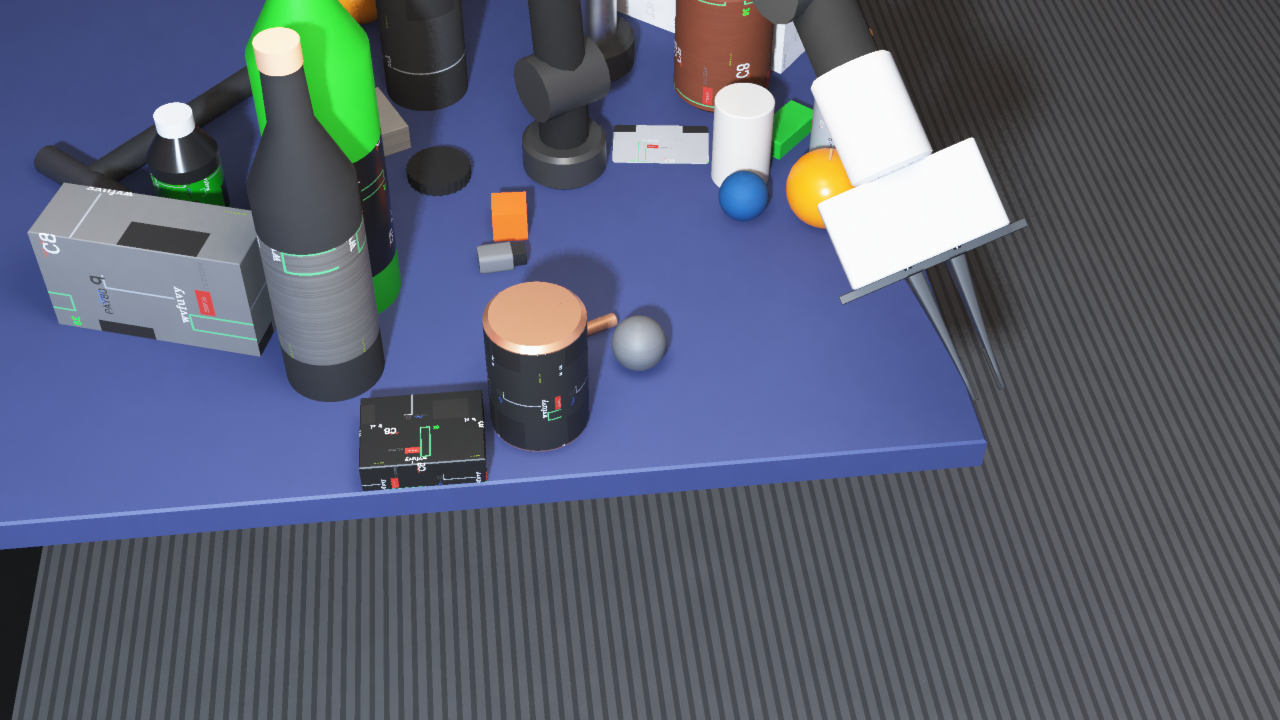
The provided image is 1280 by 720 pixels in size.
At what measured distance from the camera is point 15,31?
156.7 cm

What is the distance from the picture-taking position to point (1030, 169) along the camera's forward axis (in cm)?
245.2

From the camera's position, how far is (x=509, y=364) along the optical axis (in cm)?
112.6

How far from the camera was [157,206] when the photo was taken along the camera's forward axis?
1.234 m

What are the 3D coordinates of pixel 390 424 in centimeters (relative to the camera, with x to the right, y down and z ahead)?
(-18.2, 4.7, 117.4)

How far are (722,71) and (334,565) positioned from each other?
81.9 cm

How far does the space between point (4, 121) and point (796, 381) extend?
0.772m

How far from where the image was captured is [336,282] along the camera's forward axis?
1144 mm

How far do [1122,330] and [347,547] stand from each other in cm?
108.3

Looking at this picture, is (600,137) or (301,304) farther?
(600,137)

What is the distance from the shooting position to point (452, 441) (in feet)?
3.815

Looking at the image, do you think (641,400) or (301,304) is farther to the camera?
(641,400)

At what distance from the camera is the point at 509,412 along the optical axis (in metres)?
1.163

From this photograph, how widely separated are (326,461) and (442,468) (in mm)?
94

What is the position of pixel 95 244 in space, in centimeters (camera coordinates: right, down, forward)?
(-40.9, -8.7, 120.6)

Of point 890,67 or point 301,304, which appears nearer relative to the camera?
point 890,67

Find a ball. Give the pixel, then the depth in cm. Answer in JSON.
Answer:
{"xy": [743, 195], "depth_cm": 134.5}

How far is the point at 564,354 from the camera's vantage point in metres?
1.123

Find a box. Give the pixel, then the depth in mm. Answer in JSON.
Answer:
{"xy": [422, 440], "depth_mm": 1163}
